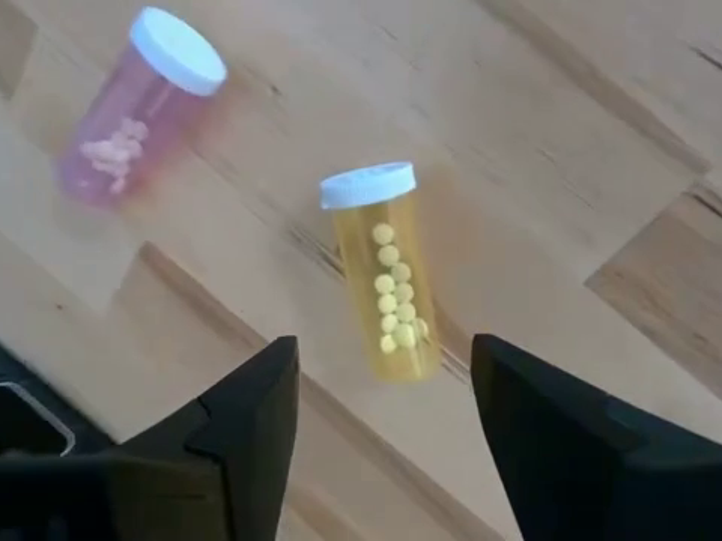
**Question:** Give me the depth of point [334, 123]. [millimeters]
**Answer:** 143 millimeters

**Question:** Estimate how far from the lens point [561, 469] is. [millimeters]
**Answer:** 71 millimeters

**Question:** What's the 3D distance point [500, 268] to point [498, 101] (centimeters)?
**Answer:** 4.7 centimeters

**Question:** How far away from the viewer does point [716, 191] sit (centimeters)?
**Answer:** 12.7 centimeters

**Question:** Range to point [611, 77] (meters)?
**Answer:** 0.124 meters

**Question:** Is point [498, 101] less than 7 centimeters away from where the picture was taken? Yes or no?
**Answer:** no

